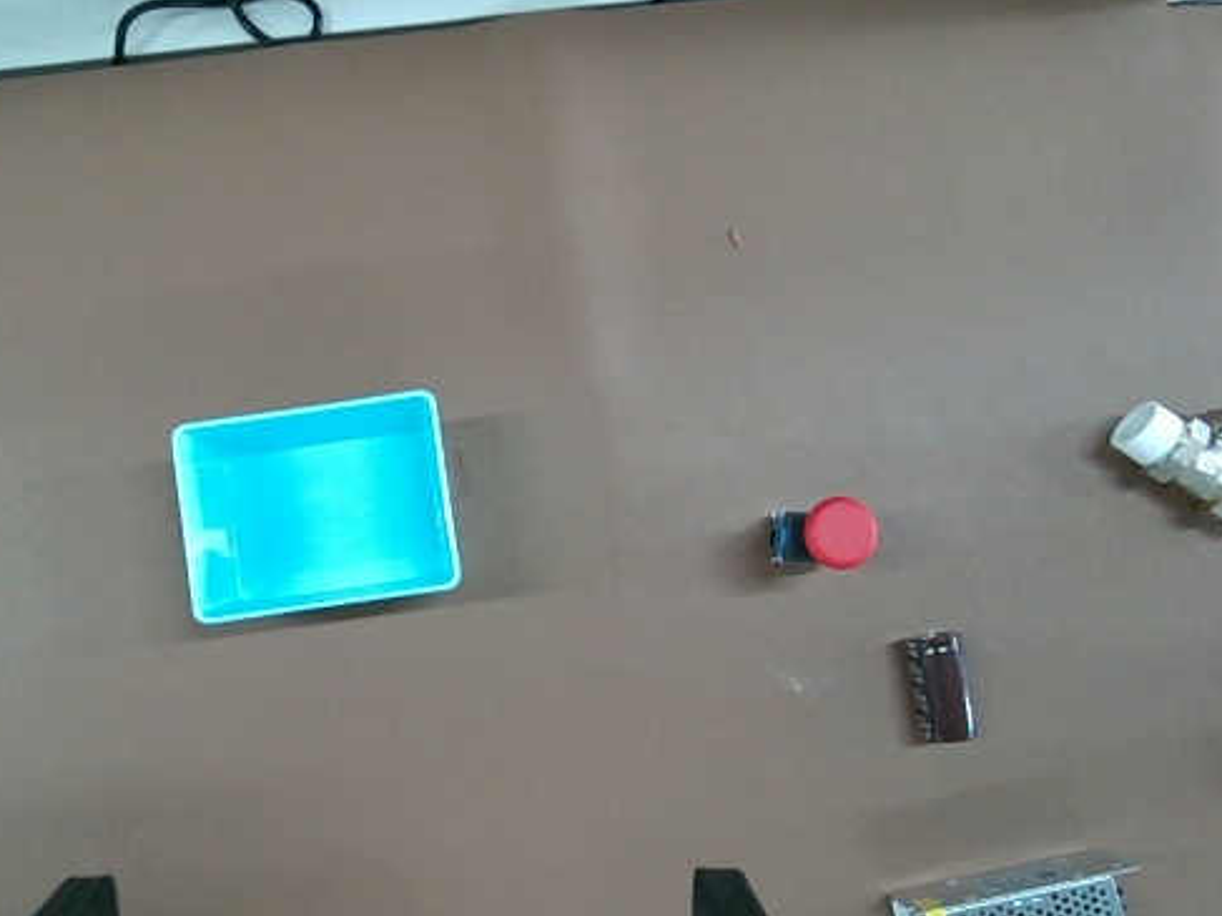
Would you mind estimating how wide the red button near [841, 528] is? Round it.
4 cm
